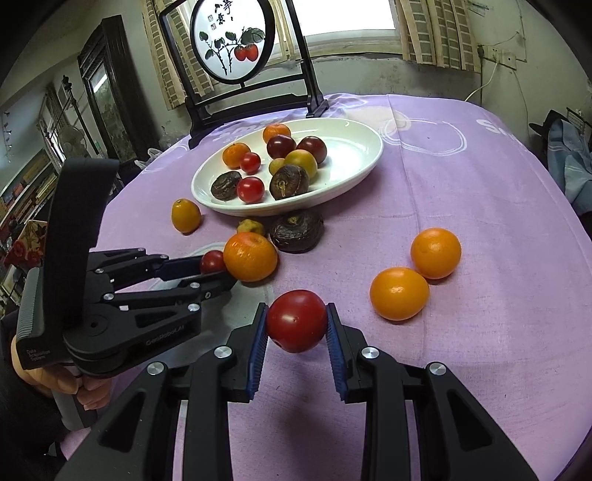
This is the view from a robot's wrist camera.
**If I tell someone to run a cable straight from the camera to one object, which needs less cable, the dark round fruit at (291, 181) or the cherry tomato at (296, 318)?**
the cherry tomato

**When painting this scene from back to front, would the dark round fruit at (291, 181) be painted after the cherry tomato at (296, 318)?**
no

